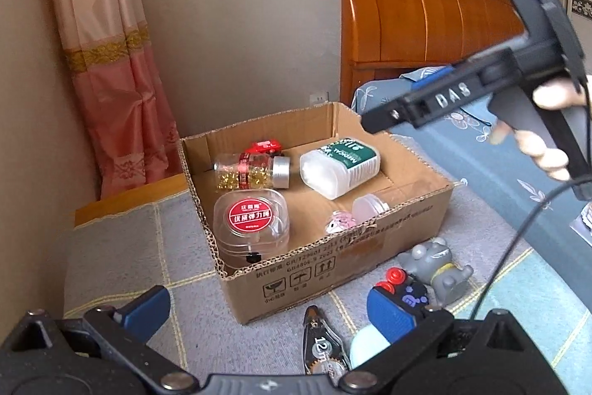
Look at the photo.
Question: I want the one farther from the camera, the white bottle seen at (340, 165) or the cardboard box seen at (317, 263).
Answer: The white bottle.

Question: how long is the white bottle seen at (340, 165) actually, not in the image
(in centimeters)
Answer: 10.0 centimeters.

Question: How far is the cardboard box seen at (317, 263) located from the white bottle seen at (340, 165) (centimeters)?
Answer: 13.8 centimeters.

